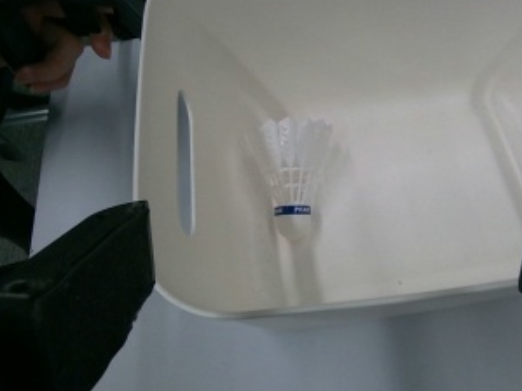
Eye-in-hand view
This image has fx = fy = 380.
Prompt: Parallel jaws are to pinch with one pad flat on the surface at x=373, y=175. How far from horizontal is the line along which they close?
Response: 89 deg

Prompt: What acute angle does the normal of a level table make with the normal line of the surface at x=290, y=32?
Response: 85 deg

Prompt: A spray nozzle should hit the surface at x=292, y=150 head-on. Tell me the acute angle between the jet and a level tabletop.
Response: 78 deg

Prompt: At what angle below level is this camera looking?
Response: 66 deg

